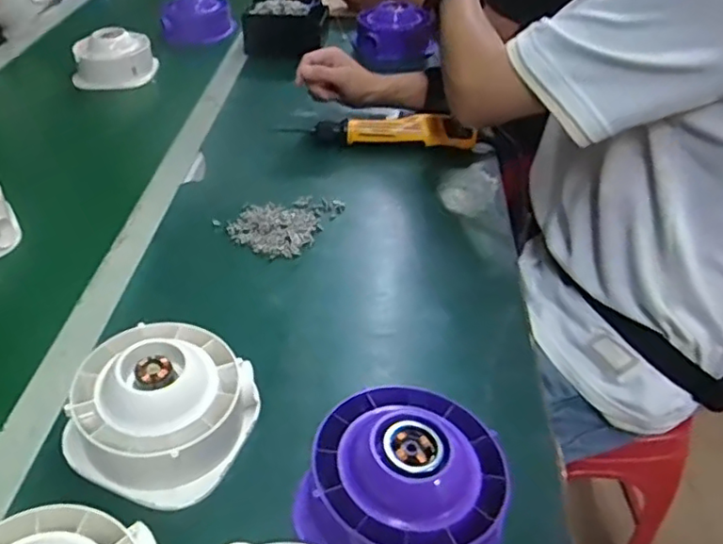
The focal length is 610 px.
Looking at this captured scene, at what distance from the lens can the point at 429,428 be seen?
422mm

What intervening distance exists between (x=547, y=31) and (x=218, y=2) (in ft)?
2.472

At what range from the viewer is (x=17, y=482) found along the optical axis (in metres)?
0.427

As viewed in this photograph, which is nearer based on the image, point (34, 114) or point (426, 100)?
point (426, 100)

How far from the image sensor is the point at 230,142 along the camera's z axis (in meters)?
0.830

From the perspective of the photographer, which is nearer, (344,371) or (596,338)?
(344,371)

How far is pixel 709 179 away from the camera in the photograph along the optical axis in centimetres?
67.5

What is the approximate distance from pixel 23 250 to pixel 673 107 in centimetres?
110.5

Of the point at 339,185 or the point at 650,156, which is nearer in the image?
the point at 650,156

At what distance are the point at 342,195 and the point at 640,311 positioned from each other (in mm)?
364

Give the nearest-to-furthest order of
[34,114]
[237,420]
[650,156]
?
1. [237,420]
2. [650,156]
3. [34,114]

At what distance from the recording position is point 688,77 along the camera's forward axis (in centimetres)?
60.8

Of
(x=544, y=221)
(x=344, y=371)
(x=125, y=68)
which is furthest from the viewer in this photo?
(x=125, y=68)

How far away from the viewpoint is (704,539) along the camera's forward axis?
1111mm

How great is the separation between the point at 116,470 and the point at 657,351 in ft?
2.015

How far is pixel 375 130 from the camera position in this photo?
0.812 meters

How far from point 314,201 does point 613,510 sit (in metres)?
0.857

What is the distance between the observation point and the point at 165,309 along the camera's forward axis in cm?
57.3

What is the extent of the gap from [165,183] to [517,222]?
42.1 cm

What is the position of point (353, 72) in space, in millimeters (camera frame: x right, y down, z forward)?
(-16, -268, 830)

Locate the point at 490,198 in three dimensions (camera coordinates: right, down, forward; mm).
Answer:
(146, -87, 752)

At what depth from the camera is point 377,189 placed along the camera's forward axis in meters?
0.767

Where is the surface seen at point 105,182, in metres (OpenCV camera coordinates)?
(-0.556, -0.194, 1.254)
